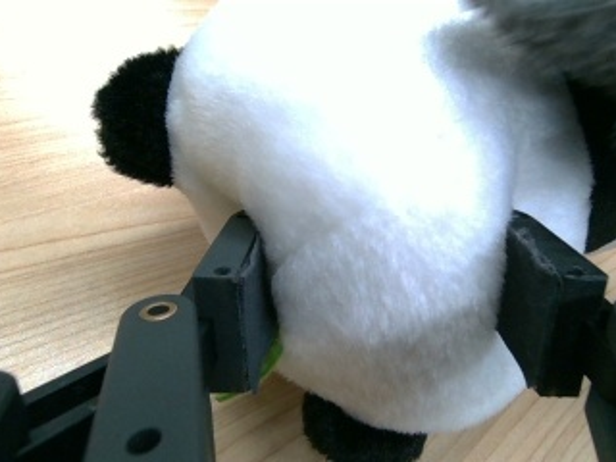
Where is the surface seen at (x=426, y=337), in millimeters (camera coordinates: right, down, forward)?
(27, 24, 92)

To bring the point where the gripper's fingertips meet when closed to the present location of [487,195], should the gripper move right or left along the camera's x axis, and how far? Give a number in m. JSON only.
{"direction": "right", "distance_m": 0.021}

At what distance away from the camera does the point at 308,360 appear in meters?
0.092

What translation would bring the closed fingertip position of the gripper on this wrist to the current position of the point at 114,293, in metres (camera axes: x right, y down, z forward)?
(-0.082, 0.019, 0.033)

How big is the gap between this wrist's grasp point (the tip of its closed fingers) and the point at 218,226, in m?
0.041

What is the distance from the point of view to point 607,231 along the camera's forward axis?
12.0 cm

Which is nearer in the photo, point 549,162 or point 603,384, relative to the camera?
point 603,384

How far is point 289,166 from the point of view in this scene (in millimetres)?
93

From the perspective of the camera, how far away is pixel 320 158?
0.297 feet

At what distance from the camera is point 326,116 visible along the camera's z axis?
0.091 metres

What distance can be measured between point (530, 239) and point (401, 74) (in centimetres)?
4.6

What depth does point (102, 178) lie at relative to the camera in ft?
0.554

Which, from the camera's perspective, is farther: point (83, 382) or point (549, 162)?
point (549, 162)

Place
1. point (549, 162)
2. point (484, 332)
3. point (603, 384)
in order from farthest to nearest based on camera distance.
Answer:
point (549, 162), point (484, 332), point (603, 384)

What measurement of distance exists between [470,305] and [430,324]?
0.046 ft

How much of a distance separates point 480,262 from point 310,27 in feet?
0.214

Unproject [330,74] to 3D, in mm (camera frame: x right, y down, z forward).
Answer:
(5, -35, 94)

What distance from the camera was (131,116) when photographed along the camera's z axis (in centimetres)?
12.2

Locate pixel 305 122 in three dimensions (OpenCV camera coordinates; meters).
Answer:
(-0.001, -0.024, 0.092)

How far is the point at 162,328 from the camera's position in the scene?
6.7 centimetres

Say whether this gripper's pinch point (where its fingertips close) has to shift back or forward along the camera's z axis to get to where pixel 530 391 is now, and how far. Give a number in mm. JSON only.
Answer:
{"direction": "forward", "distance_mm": 59}

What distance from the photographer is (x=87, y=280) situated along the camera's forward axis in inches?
5.66

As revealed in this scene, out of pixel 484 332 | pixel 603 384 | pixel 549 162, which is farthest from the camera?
pixel 549 162

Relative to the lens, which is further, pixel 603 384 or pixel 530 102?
pixel 530 102

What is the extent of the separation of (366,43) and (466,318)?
2.55 inches

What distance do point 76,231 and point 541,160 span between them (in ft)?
0.496

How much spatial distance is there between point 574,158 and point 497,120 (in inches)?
1.16
